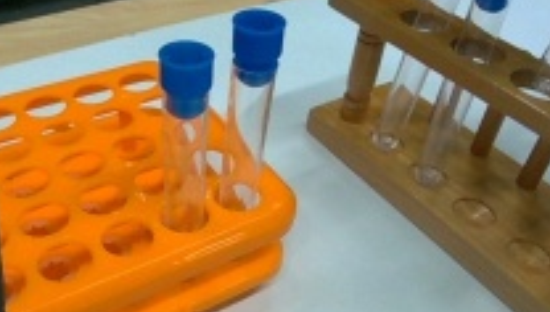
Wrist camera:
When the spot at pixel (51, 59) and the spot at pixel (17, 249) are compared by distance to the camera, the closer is the spot at pixel (17, 249).
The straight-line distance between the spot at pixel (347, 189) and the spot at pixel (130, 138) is 118 mm.
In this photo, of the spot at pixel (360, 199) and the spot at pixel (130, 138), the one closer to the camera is the spot at pixel (130, 138).
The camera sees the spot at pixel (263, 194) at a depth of 221 mm.
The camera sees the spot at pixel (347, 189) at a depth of 300 mm.
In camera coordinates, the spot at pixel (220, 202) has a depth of 214 mm.
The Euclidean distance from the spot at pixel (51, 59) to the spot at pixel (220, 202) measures 218 mm.
